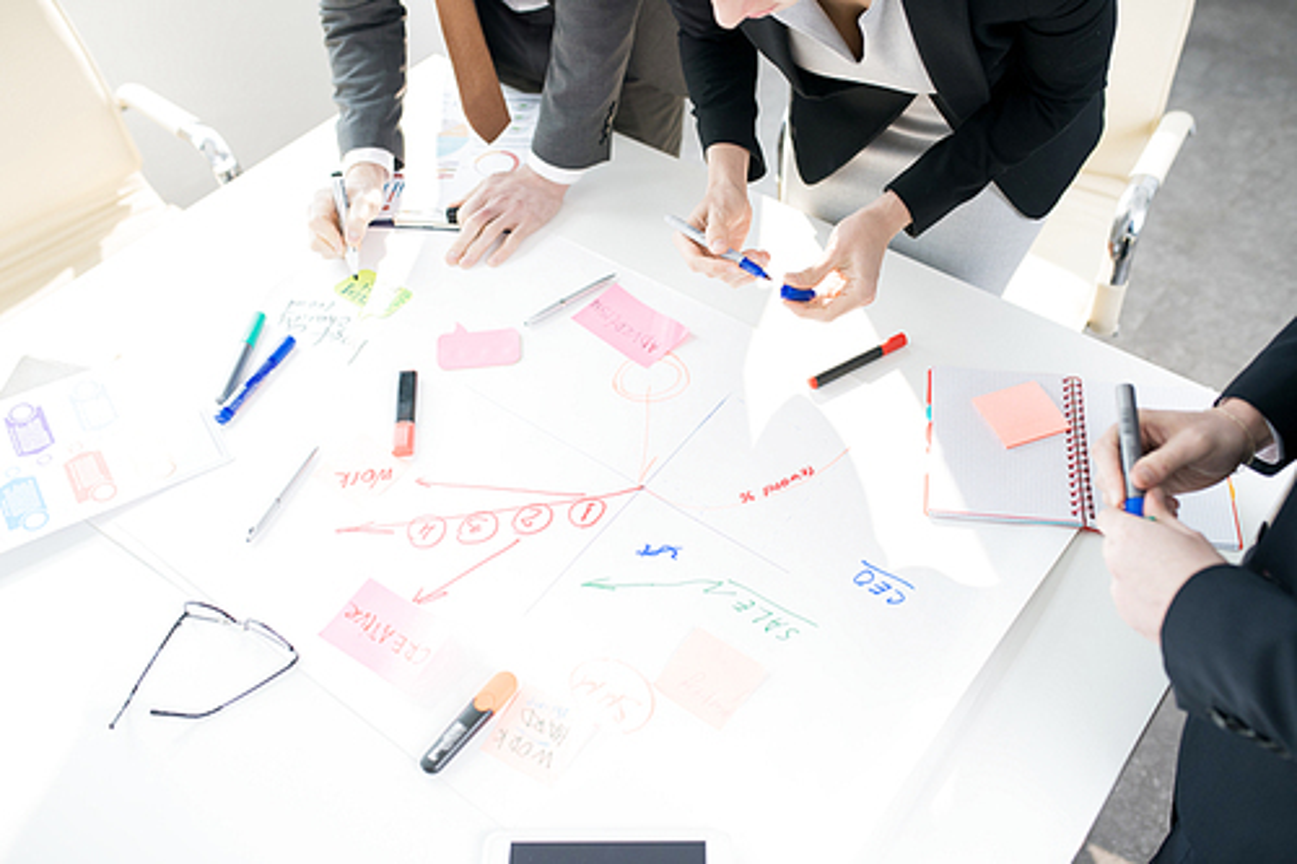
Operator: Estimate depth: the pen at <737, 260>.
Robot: approximately 43 inches
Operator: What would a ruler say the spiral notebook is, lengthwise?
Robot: approximately 10 inches
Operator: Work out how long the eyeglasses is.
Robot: approximately 6 inches
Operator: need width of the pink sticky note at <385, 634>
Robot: approximately 3 inches
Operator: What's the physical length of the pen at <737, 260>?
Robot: approximately 6 inches
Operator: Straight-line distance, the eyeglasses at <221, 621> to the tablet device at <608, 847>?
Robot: approximately 14 inches
